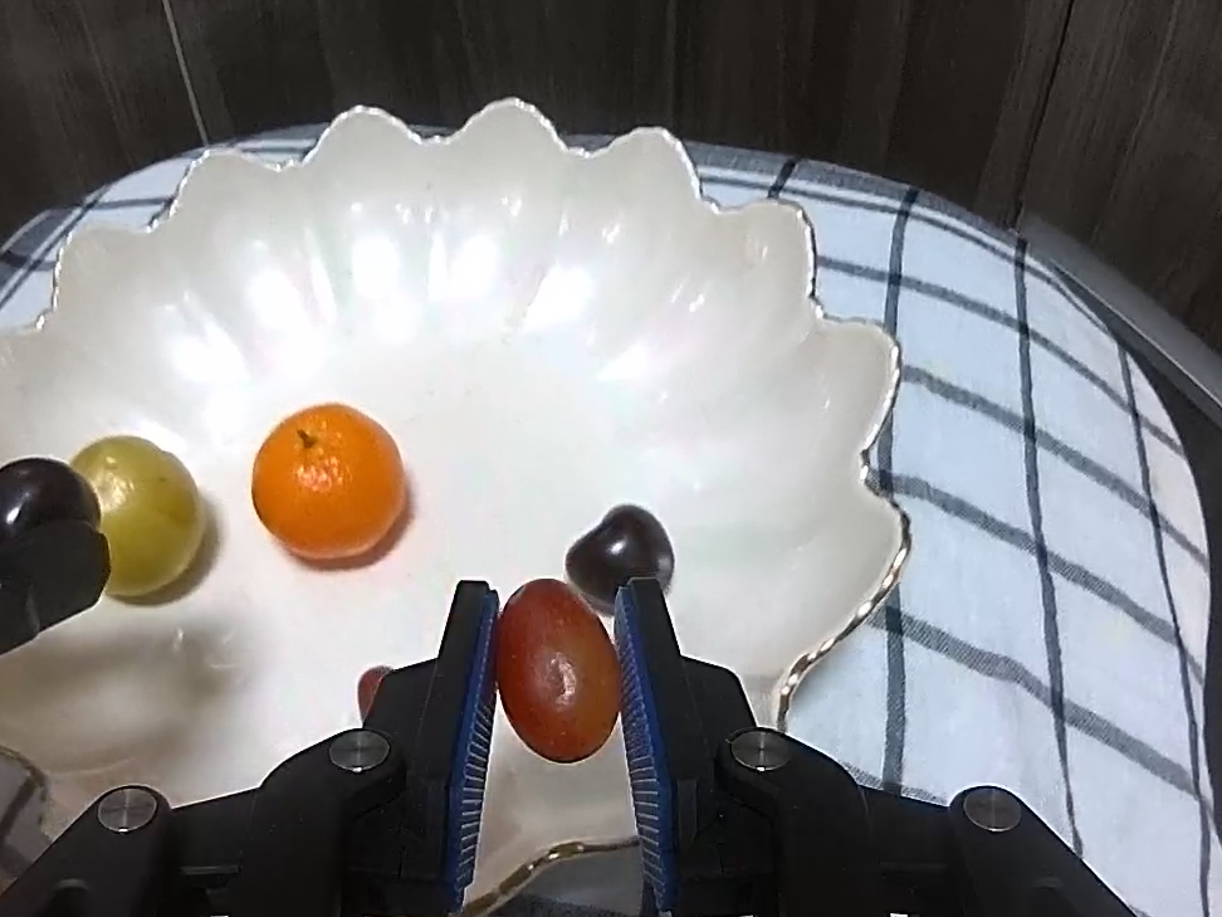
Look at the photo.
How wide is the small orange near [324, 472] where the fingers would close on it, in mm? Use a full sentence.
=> The real width of the small orange near [324, 472] is roughly 45 mm.
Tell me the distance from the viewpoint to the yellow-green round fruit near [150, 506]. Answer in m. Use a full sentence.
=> The camera sees the yellow-green round fruit near [150, 506] at a depth of 0.196 m.
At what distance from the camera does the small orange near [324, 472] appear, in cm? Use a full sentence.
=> Seen from the camera, the small orange near [324, 472] lies at a depth of 20.8 cm.
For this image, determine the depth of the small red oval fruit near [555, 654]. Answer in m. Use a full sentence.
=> From where the picture was taken, the small red oval fruit near [555, 654] is about 0.112 m away.
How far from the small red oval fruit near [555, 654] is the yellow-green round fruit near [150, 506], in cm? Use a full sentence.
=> The distance separating the yellow-green round fruit near [150, 506] and the small red oval fruit near [555, 654] is roughly 14.2 cm.
